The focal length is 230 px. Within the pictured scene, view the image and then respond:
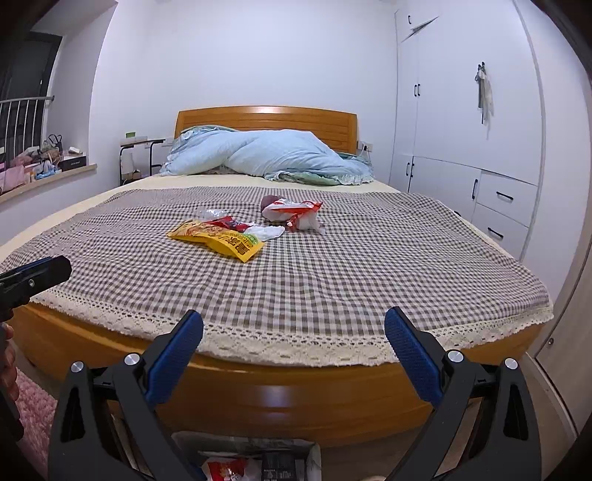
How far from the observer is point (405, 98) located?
1.645m

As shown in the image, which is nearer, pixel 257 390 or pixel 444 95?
pixel 257 390

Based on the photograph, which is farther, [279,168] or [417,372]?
[279,168]

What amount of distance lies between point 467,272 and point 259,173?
117.4 centimetres

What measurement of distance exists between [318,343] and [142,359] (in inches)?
7.37

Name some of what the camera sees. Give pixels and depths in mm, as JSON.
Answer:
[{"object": "yellow wrapper", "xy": [218, 241], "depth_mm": 357}]

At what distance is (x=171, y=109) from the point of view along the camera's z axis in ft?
5.712

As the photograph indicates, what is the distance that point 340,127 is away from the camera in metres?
1.878

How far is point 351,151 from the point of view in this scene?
194.9cm

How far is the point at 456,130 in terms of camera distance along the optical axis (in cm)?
105.8

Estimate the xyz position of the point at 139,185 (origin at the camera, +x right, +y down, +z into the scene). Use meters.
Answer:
(-0.919, -0.355, 1.093)

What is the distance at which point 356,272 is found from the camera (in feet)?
1.151

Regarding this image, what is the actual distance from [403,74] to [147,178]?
2448 millimetres

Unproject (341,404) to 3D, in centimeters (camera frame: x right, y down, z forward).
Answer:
(6.0, 20.5, 23.7)

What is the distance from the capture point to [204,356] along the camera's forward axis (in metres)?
0.207

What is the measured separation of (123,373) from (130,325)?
205 millimetres

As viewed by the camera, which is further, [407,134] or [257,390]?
[407,134]

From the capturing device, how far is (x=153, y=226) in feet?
1.554
